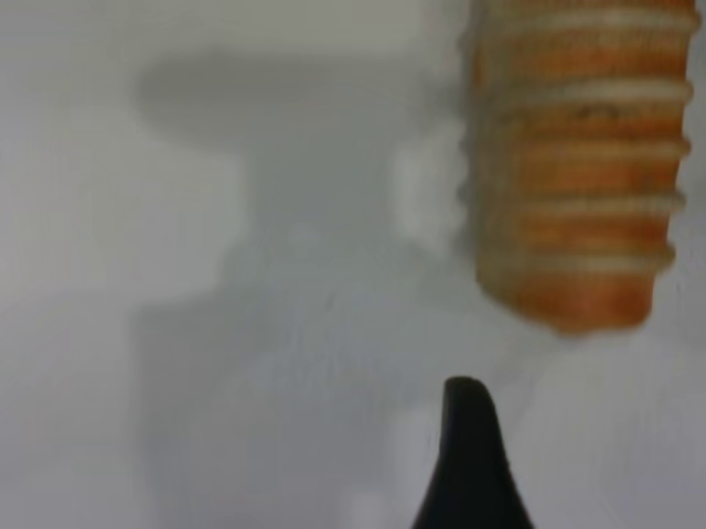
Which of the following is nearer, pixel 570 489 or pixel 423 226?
pixel 423 226

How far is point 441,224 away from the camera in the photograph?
9.19 inches

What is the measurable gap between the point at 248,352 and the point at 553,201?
112mm

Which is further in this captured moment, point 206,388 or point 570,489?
point 570,489

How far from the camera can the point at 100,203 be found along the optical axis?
22.0cm

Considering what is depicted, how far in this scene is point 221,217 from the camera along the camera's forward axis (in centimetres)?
22.5

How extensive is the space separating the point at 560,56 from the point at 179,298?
141mm

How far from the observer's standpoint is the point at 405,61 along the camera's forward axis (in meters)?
0.223

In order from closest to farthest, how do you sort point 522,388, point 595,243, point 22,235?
point 595,243 < point 22,235 < point 522,388

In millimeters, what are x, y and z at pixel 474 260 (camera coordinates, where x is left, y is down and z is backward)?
(-40, -4, -236)

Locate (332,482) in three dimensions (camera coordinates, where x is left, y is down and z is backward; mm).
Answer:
(10, 76, -244)

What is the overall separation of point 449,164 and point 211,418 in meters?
0.120

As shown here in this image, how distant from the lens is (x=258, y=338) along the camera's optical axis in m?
0.233

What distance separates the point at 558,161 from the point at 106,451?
0.176m

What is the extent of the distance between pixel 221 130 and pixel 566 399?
0.155m

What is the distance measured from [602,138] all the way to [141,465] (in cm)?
18.3

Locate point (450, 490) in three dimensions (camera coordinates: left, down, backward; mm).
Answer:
(-12, 29, -90)

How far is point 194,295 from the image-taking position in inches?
8.97

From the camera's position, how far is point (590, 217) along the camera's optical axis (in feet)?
0.639

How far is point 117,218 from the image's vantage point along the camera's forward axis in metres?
0.221

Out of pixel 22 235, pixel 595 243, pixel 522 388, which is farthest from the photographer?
pixel 522 388

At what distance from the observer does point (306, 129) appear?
223mm
